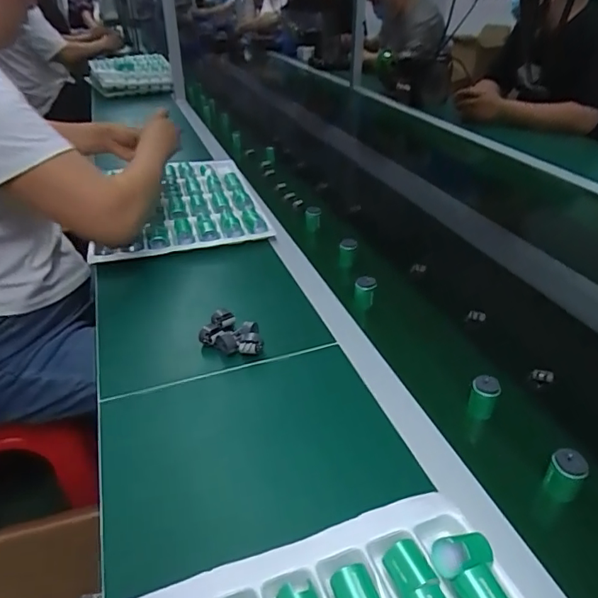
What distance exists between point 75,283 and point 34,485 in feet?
2.203

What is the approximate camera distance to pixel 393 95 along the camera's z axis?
155.6 cm

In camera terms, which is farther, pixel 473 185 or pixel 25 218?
pixel 473 185

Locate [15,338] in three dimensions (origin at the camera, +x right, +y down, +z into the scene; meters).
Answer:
(-0.466, 0.065, 0.813)

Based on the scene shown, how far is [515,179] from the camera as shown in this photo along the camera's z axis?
1.574m

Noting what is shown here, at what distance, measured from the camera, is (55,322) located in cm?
85.5

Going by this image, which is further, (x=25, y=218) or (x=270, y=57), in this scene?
(x=270, y=57)

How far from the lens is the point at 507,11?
53.42 inches

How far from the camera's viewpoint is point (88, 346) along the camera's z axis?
0.887m

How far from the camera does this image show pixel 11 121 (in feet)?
2.079

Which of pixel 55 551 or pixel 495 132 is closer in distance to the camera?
pixel 55 551

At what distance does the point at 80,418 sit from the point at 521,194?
4.796 feet

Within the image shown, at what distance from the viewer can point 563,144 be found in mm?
1337

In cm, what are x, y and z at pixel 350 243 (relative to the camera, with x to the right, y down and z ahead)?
(8.2, -8.8, 79.3)

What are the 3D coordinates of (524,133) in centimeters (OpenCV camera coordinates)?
(61.9, -45.6, 136.0)

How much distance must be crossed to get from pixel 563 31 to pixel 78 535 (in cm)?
165.4

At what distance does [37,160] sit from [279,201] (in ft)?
1.515

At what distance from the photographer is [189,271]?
828 millimetres

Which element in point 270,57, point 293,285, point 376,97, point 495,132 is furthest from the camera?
point 270,57

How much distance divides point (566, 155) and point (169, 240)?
3.680 feet

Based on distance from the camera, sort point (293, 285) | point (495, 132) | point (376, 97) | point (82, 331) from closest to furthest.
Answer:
point (293, 285)
point (82, 331)
point (495, 132)
point (376, 97)

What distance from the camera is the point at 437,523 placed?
0.411m

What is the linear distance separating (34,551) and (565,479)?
801 mm
